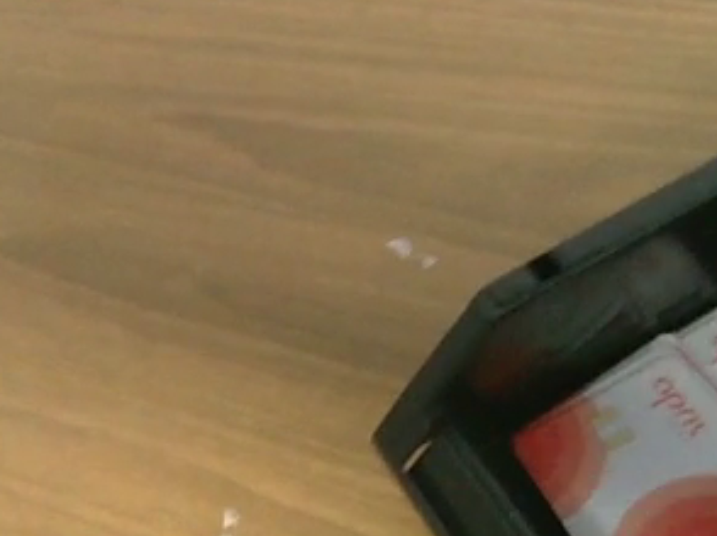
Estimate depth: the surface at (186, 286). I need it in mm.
approx. 357 millimetres

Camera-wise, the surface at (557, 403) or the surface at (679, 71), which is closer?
the surface at (557, 403)

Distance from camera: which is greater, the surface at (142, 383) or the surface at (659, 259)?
the surface at (142, 383)

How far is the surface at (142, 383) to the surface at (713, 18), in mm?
approx. 247 millimetres

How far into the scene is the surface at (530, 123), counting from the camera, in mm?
approx. 371 millimetres

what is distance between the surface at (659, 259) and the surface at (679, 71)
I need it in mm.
approx. 131 millimetres

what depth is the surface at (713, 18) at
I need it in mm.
approx. 383 millimetres

